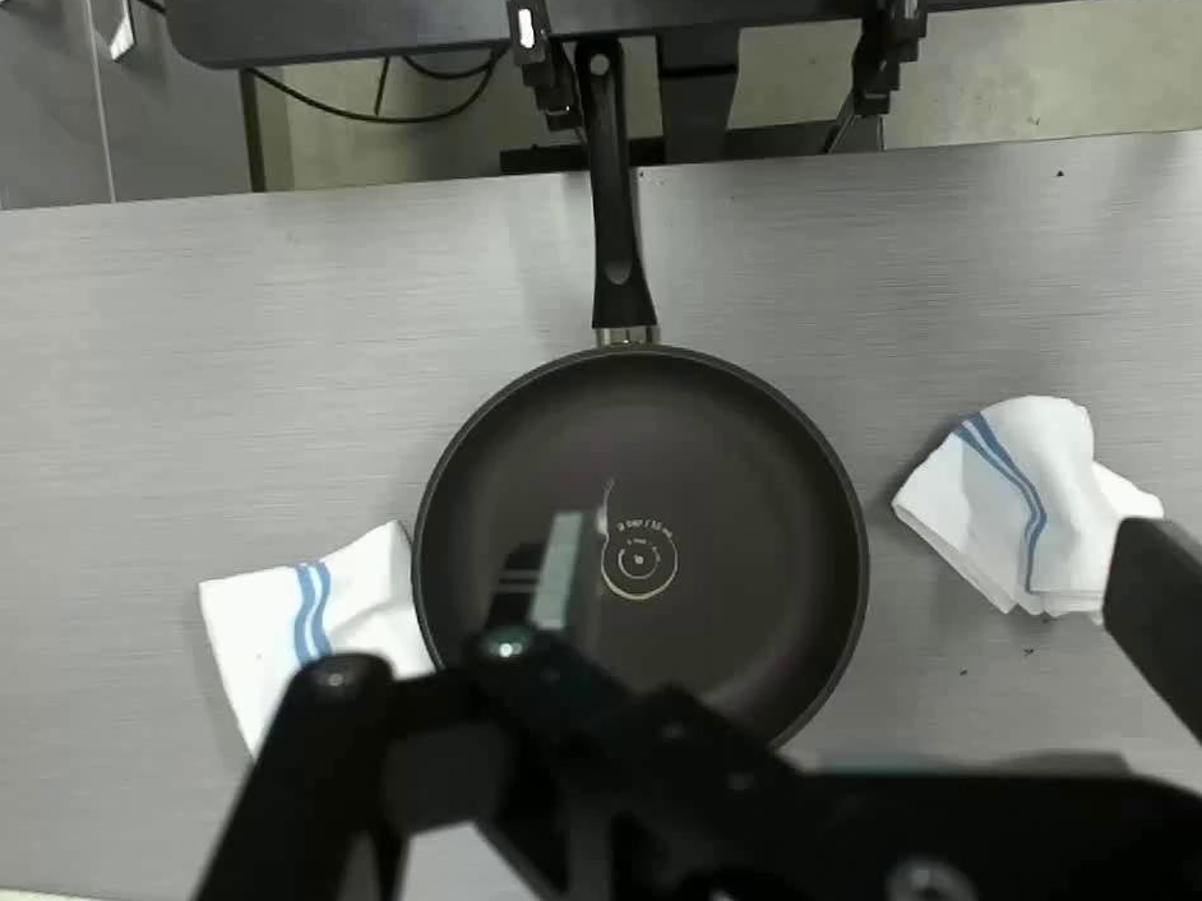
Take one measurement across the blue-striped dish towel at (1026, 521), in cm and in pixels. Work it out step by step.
Real size ≈ 13.1 cm
Edges: (971, 582), (1094, 447)
Size in pixels = √((1094 - 971)² + (582 - 447)²) = 183 px
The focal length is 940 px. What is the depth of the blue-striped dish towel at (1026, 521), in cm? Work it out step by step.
Depth = focal length · real size / size in pixels = 940 · 13.1 / 183 = 67.3 cm
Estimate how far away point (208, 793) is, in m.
0.742
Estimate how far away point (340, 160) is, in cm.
160.7
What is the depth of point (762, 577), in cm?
69.6
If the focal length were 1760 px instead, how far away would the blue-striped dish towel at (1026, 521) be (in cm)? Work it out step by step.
Depth = focal length · real size / size in pixels = 1760 · 13.1 / 183 = 126.0 cm
